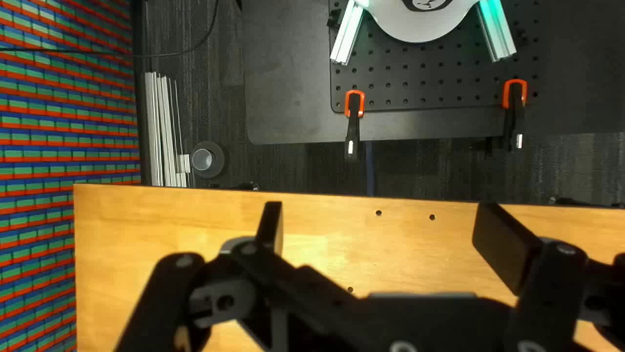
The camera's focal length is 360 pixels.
Give the range difference of the surface at (391, 135) relative to the surface at (471, 334). A rough figure will do.
0.48 m
Give the range difference of the surface at (23, 112) relative to the surface at (468, 27). A rough figure will do.
0.37 m
Give the range difference of the surface at (272, 41) relative to the surface at (539, 262). A rough figure will do.
0.49 m
Please tell me the depth of the surface at (453, 248) as seen from the camera. A rough figure will do.
0.54 m
Can you estimate how far the surface at (272, 41) is from the surface at (453, 248)? A rough figure will do.
0.44 m
